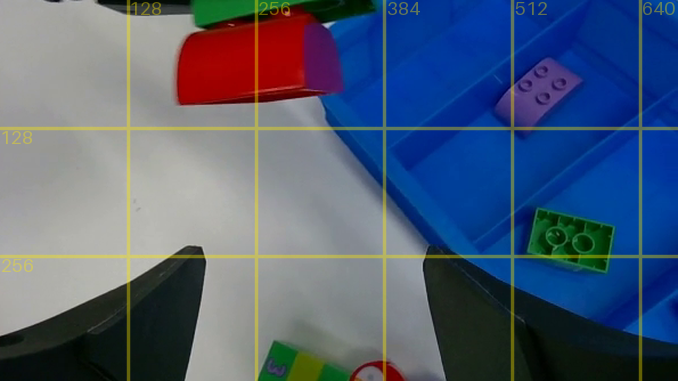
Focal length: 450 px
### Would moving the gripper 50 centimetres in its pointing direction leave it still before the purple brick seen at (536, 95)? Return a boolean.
false

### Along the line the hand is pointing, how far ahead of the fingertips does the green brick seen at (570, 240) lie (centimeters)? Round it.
9 centimetres

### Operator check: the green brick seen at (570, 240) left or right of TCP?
right

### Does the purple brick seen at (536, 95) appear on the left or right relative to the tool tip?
right

